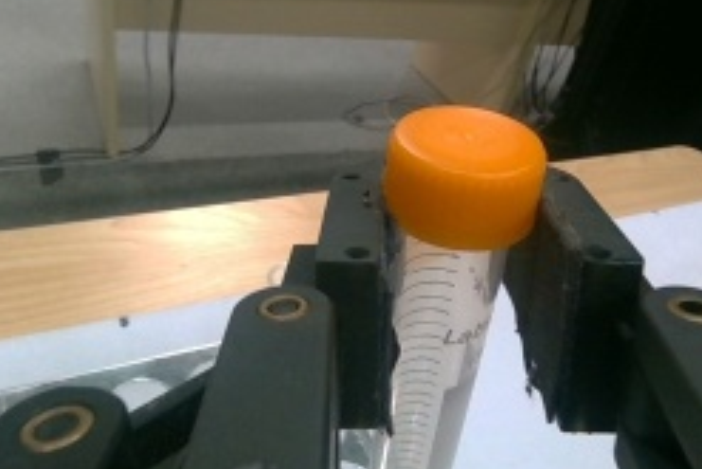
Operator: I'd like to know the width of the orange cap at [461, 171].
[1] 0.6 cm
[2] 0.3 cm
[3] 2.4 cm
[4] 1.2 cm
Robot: 3
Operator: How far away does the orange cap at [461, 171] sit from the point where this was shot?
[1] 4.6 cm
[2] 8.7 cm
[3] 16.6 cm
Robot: 2
